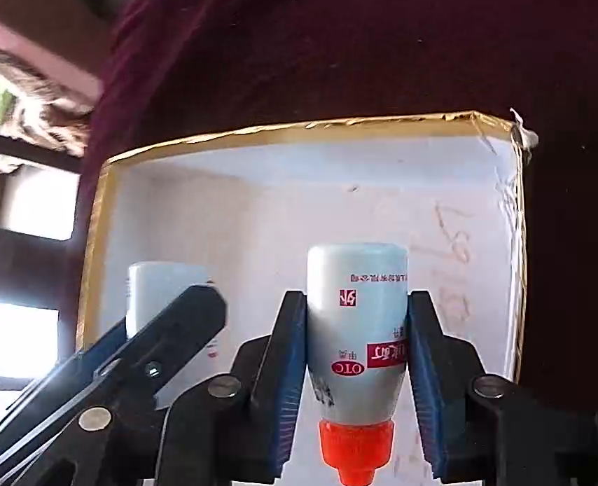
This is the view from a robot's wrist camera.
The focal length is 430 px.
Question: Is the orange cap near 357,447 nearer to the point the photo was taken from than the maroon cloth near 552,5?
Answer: yes

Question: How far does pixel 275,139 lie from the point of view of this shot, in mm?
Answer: 169 mm, roughly.

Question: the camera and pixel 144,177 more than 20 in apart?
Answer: no

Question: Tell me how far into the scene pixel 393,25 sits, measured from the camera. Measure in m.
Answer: Maybe 0.206 m.

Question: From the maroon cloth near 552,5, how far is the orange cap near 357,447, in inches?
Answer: Close to 8.2 in.

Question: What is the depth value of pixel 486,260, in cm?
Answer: Maybe 16.1 cm.

